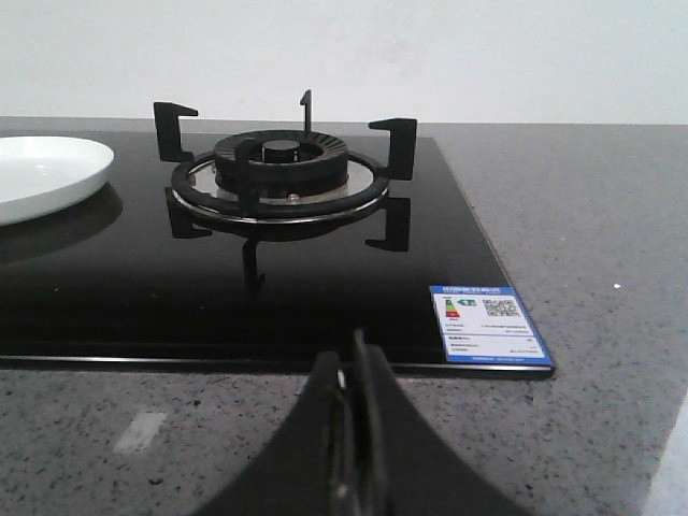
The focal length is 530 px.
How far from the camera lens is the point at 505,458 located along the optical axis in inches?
7.64

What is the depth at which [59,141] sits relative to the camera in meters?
0.483

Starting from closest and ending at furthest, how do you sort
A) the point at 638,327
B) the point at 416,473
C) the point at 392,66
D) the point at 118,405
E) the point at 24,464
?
the point at 416,473
the point at 24,464
the point at 118,405
the point at 638,327
the point at 392,66

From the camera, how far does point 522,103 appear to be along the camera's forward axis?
0.683m

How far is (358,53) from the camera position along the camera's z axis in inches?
25.82

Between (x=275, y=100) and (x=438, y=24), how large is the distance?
22.0cm

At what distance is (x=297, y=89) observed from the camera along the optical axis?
67.9cm

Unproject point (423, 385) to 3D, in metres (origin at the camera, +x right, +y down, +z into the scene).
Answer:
(0.035, 0.060, 0.229)

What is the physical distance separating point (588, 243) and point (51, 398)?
1.077ft

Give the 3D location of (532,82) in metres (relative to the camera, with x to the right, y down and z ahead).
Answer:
(0.241, -0.205, 0.669)

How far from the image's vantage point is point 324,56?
0.658 metres

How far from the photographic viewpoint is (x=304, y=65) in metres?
0.663

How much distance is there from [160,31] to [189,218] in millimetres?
378

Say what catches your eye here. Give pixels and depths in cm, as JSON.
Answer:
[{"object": "blue label", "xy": [489, 321], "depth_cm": 26.3}]

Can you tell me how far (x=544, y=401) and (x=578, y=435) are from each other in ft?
0.064

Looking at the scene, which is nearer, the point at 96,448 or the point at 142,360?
the point at 96,448

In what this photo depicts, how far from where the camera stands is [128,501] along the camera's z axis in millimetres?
177

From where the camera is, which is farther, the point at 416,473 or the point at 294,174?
the point at 294,174
